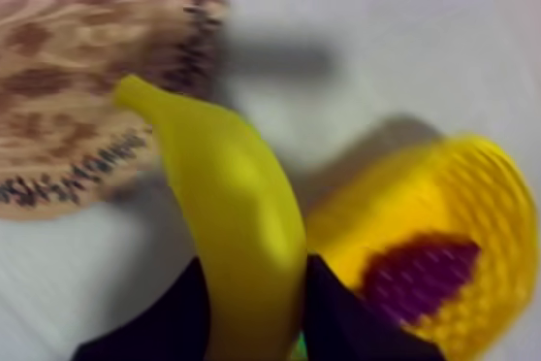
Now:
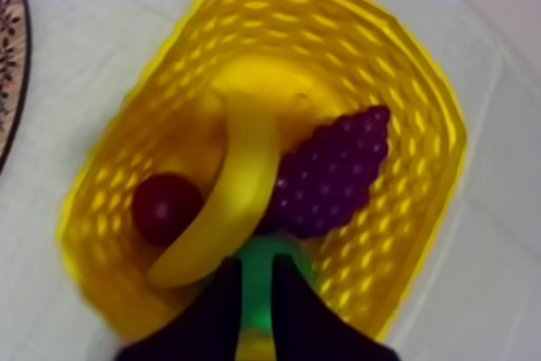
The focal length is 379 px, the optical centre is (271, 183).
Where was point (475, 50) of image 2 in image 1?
out of view
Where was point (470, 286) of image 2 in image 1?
out of view
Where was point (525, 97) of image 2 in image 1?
out of view
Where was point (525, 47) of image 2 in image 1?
out of view
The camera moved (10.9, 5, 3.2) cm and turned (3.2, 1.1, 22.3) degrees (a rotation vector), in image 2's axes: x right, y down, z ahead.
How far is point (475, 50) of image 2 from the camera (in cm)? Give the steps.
In image 1: out of view, so can't triangulate
Estimated depth ~ 33.3 cm
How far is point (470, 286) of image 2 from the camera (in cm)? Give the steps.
In image 1: out of view, so can't triangulate
Estimated depth ~ 32.6 cm
